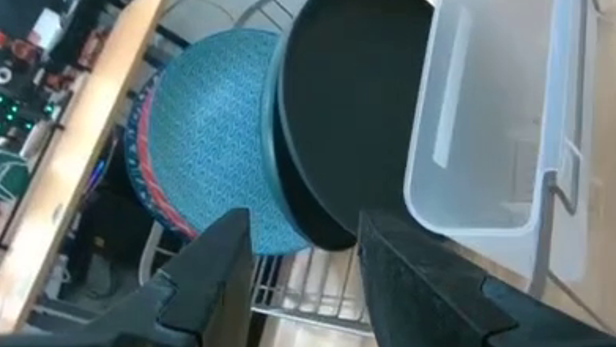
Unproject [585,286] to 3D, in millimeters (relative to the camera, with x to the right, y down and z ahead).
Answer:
(164, 66, 324)

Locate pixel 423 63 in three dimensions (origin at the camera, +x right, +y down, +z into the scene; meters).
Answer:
(0.084, -0.082, 0.383)

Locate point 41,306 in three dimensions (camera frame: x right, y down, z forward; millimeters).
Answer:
(-990, 495, 1836)

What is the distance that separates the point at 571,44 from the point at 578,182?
0.199 feet

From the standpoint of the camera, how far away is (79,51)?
2740 millimetres

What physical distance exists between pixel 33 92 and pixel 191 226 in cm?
268.5

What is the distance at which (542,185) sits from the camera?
0.697ft

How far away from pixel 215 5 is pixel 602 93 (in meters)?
3.56

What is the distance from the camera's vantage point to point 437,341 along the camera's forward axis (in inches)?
2.89

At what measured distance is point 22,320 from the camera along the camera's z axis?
1.49m

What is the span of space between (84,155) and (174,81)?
4.798 feet

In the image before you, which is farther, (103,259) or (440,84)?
(103,259)

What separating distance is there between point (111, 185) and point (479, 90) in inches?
88.68

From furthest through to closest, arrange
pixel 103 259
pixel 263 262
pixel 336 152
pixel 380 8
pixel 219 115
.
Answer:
pixel 103 259
pixel 263 262
pixel 219 115
pixel 380 8
pixel 336 152

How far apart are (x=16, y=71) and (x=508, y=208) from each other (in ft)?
10.03

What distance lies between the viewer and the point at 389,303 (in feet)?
0.29

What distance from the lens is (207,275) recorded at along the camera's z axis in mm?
73

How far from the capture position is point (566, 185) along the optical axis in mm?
221

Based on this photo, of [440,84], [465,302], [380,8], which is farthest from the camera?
[380,8]

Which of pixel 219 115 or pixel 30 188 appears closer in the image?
pixel 219 115

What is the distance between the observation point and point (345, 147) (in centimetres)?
32.7

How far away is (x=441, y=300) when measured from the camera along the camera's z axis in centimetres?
7.1

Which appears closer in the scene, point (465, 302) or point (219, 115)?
point (465, 302)
